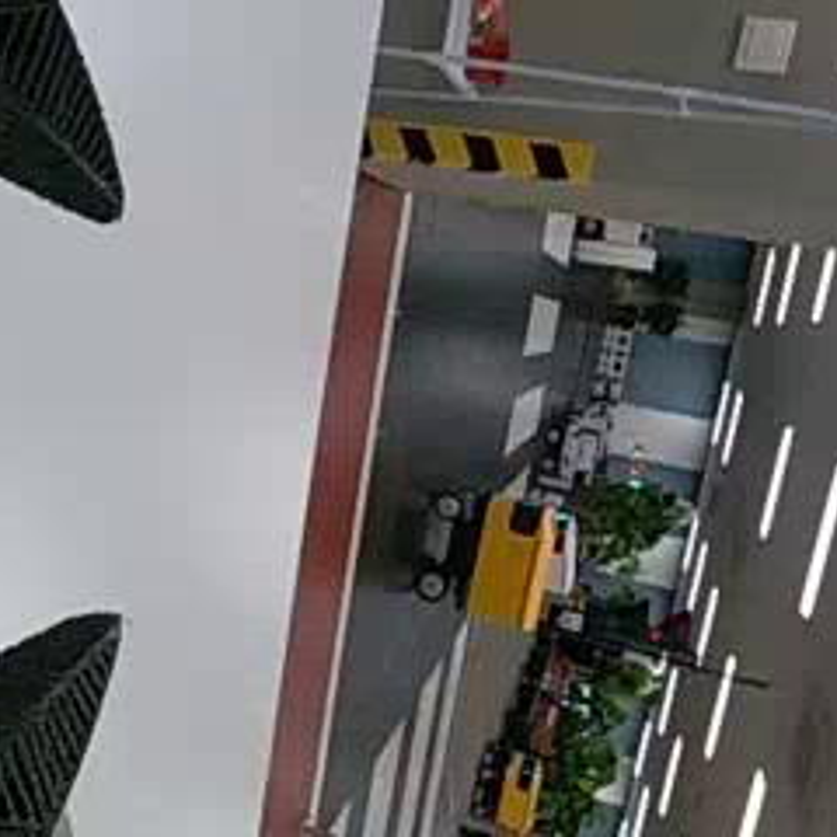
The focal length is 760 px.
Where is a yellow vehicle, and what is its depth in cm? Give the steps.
Location: (521, 524)
Endpoints: (502, 622), (526, 502)
Size in the image = sqrt((526 - 502)^2 + (622 - 502)^2) = 122 px
Actual size ≈ 70.8 cm
Depth = focal length * actual size / size in the image = 760 * 70.8 / 122 = 441.0 cm
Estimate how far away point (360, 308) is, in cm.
304.4
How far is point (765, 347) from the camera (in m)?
10.949
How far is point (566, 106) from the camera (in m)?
1.874
